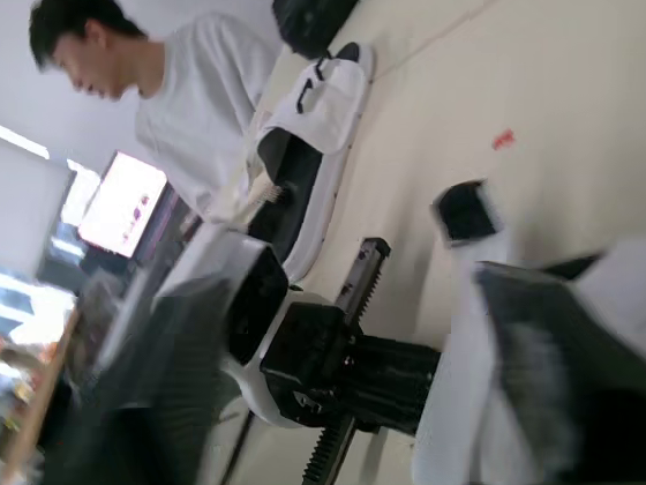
Comparing how far the spot at (x=85, y=60) and the spot at (x=293, y=289) are from the camera, the nearer is the spot at (x=293, y=289).
The spot at (x=47, y=1) and the spot at (x=442, y=276) differ in depth, and the closer of them is the spot at (x=442, y=276).
The spot at (x=170, y=142) appears at a camera distance of 1015 millimetres.
